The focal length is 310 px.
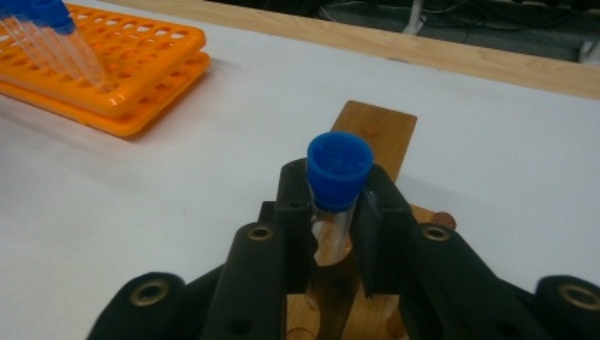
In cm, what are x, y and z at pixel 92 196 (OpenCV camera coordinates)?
(-15.9, 2.1, 23.4)

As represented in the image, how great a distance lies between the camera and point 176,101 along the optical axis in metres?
0.304

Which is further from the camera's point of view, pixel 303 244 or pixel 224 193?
pixel 224 193

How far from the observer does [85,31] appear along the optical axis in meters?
0.310

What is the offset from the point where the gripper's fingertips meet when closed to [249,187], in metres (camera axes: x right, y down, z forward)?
(-0.046, 0.007, 0.118)

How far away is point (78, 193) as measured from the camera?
237mm

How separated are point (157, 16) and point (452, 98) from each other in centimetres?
41.0

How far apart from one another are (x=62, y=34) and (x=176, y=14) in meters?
0.313

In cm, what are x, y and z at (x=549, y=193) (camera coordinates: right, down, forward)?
(17.2, 1.6, 21.0)

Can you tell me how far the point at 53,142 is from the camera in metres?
0.277

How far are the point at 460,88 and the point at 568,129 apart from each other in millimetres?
89

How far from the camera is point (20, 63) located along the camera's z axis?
0.285m

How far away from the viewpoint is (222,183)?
0.234 metres

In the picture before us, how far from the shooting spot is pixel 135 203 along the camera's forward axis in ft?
0.748

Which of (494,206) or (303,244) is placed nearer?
(303,244)

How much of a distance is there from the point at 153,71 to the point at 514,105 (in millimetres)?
312

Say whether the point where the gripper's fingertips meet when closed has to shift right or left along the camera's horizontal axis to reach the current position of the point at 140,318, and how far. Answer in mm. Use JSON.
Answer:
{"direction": "left", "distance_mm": 36}

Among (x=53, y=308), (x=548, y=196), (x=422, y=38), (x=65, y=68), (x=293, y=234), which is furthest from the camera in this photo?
(x=422, y=38)

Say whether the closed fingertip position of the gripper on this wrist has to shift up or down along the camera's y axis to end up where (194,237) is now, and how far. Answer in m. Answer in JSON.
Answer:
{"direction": "down", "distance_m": 0.039}

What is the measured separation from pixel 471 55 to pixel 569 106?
12.6 centimetres

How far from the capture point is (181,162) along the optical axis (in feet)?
0.824

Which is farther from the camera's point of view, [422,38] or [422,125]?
[422,38]

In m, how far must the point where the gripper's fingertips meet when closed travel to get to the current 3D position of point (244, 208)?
0.119

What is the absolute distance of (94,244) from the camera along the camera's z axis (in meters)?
0.208

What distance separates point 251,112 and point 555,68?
1.082 feet

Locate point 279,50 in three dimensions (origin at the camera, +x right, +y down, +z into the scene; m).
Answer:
(-0.023, -0.137, 0.353)

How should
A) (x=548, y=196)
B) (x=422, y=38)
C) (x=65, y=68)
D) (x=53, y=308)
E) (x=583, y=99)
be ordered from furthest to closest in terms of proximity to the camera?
(x=422, y=38) > (x=583, y=99) > (x=65, y=68) > (x=548, y=196) > (x=53, y=308)
